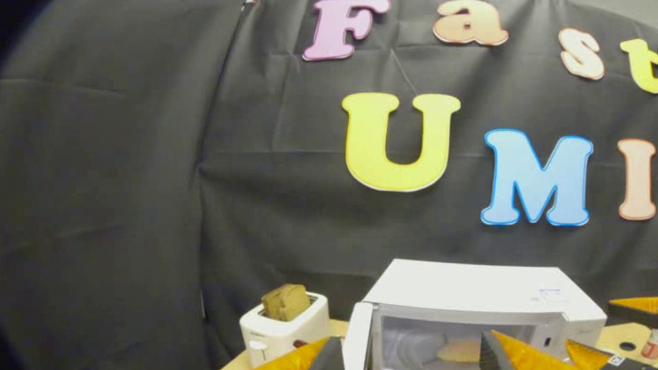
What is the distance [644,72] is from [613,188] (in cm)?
59.2

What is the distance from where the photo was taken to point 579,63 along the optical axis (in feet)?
2.21

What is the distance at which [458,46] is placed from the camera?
80.8 centimetres

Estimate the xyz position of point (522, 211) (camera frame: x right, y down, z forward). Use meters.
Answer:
(0.558, 0.082, 0.729)

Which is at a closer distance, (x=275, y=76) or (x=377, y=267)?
(x=377, y=267)

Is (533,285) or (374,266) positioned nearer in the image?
(533,285)

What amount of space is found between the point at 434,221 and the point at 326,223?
317 mm

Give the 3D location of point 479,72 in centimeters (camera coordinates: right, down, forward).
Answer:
(44.2, -41.8, 78.4)

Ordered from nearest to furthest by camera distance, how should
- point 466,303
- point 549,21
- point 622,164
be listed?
point 466,303 < point 622,164 < point 549,21

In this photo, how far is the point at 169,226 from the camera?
834 millimetres

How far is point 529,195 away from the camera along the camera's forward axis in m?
0.72

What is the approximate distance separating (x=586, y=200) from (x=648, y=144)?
359 millimetres

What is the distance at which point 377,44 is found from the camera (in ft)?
2.95

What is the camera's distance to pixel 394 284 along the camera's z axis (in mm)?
533

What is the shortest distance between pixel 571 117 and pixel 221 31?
1.28 metres

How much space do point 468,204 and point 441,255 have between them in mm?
187

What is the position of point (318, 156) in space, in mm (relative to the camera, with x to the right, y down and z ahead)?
(-33, -96, 894)

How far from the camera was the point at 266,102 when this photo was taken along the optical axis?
95.8cm

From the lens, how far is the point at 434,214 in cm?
80.8

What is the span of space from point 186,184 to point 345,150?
533 millimetres

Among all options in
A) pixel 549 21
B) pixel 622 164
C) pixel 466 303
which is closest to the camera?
pixel 466 303

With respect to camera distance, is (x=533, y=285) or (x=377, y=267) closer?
(x=533, y=285)

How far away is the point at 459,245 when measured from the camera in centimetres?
78.4
